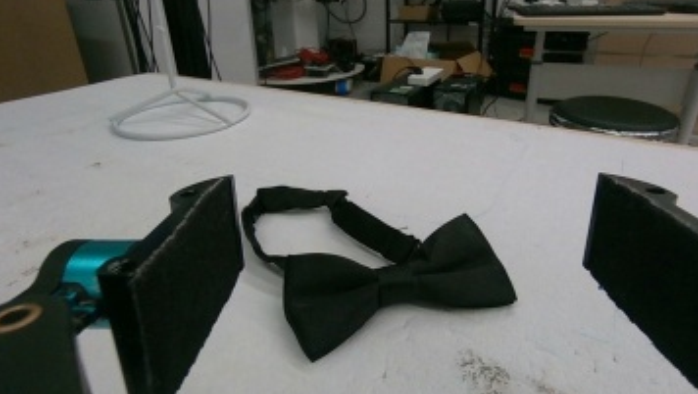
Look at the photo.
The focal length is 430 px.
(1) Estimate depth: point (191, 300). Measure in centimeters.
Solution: Point (191, 300) sits about 7.6 centimeters away.
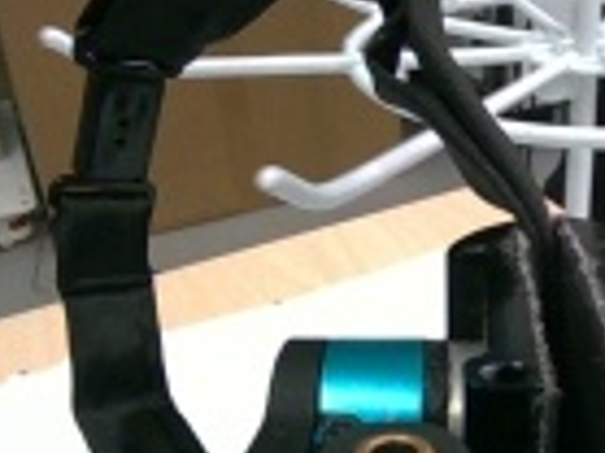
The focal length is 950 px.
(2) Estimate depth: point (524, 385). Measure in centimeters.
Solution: Point (524, 385) sits about 7.8 centimeters away.
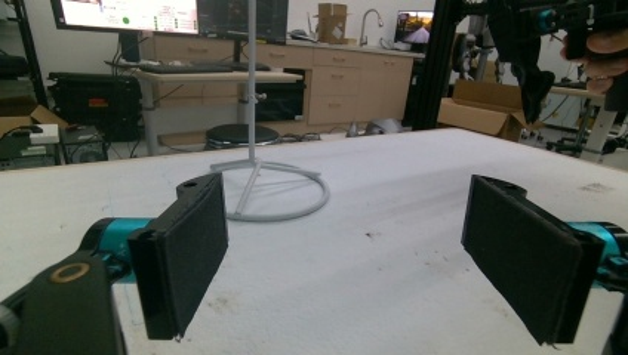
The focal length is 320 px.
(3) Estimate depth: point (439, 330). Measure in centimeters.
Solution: Point (439, 330) sits about 17.6 centimeters away.
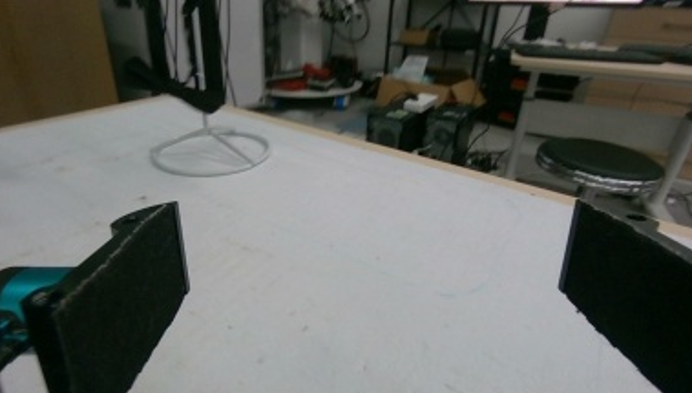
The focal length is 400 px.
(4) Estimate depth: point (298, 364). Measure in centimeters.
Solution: Point (298, 364) sits about 21.1 centimeters away.
